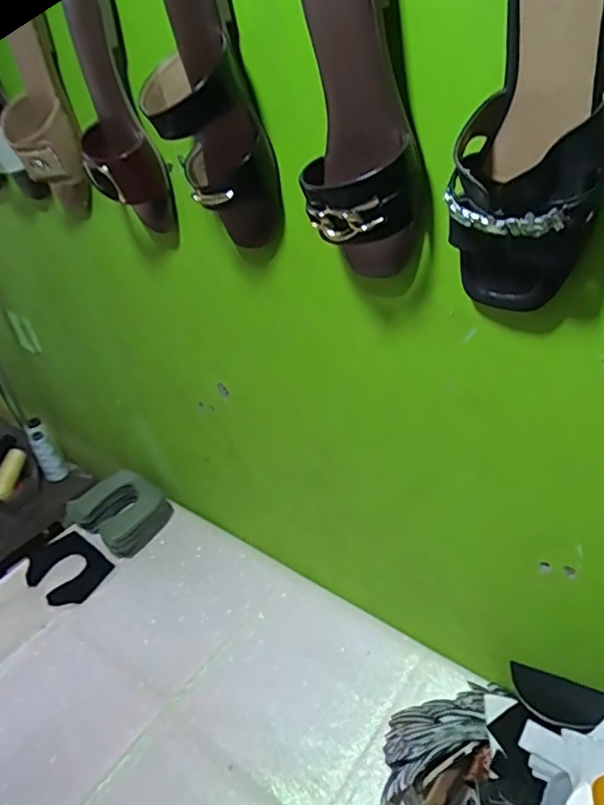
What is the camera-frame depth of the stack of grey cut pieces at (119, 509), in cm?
108.8
